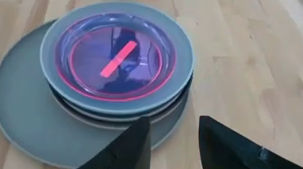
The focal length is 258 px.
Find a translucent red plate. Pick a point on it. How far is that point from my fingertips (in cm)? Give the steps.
Where the fingertips would meet: pixel (173, 125), depth ~ 10.9 cm
Translucent red plate: pixel (116, 57), depth ~ 33.5 cm
Ahead = object depth - fingertip depth = 33.5 - 10.9 = 22.6 cm
Right of the fingertips ~ -5.2 cm
Down from the fingertips ~ -5.0 cm
Straight-line distance = sqrt(ahead**2 + right**2 + down**2) = sqrt(22.6**2 + (-5.2)**2 + (-5.0)**2) = 23.7 cm
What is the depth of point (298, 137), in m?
0.339
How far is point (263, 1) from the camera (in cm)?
52.0
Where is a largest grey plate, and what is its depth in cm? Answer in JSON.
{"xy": [20, 116], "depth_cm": 30.8}
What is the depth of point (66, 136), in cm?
30.1
